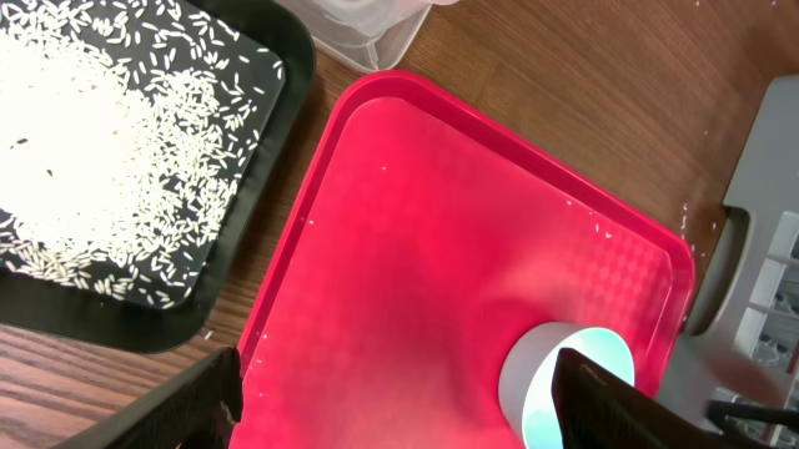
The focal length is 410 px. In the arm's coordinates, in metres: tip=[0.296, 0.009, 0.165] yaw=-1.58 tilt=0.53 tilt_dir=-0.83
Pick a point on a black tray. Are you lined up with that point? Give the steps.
Black tray: at (45, 307)
Where the gripper would land: (290, 252)
Error right in the image ~ -0.118 m
Error up in the image ~ -0.018 m
Image right, in the arm's axes = (cos(yaw), sin(yaw)) = (cos(-1.58), sin(-1.58)) = (-0.009, -1.000)
Image up, in the arm's axes = (-sin(yaw), cos(yaw)) = (1.000, -0.009)
Move = error right * image right + error up * image up = -0.118 * (-0.009, -1.000) + (-0.018) * (1.000, -0.009) = (-0.017, 0.118) m
Target = tip + move = (0.296, 0.009) + (-0.017, 0.118) = (0.279, 0.127) m
Length of the move = sqrt((-0.017)**2 + 0.118**2) = 0.119 m
Lined up (within 0.02 m)? 0.119 >= 0.02, so no
